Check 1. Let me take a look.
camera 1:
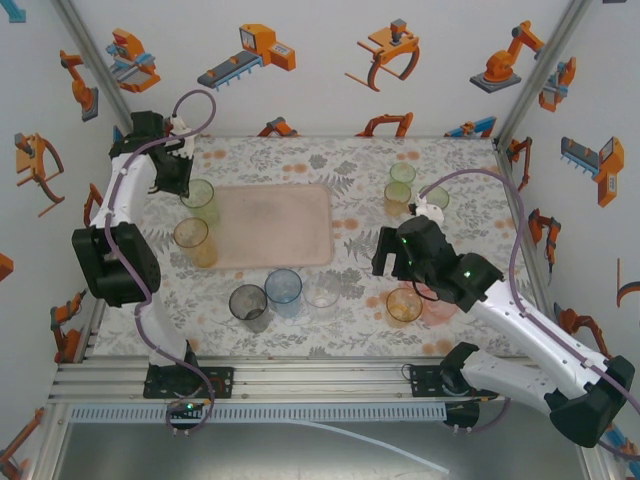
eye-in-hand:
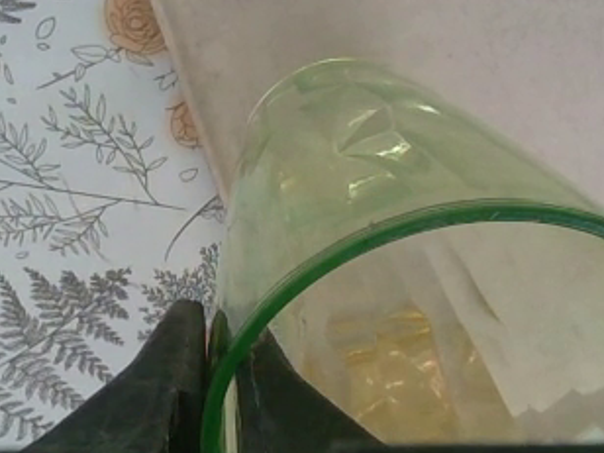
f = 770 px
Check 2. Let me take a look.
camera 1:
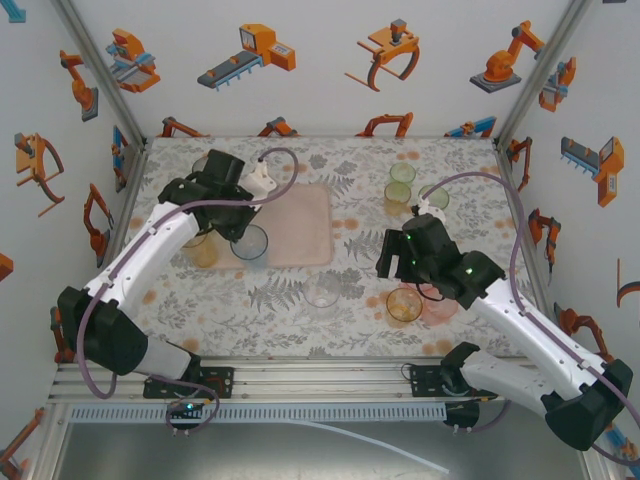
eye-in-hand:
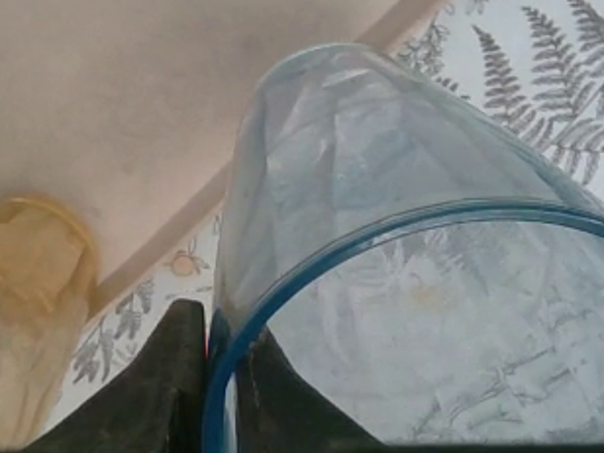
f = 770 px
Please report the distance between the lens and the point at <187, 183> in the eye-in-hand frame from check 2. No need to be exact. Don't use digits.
Thirty-one centimetres.

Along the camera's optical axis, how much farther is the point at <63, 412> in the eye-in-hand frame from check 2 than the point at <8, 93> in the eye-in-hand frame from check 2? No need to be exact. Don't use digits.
Six centimetres.

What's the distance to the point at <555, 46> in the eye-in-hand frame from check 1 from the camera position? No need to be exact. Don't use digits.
Twenty-seven centimetres.

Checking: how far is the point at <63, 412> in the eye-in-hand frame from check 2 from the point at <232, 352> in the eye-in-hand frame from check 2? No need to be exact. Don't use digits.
Twenty-eight centimetres.

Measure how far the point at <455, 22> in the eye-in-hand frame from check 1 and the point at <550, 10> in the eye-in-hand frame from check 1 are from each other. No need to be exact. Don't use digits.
Three centimetres.

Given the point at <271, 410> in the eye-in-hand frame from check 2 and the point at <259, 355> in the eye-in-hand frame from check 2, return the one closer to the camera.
The point at <271, 410> in the eye-in-hand frame from check 2.

